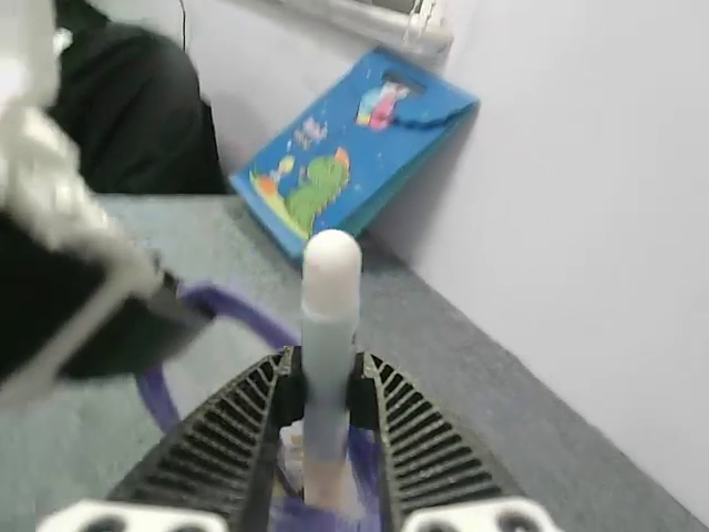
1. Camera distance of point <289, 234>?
~55.5 cm
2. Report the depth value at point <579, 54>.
~44.2 cm
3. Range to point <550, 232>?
~48.8 cm
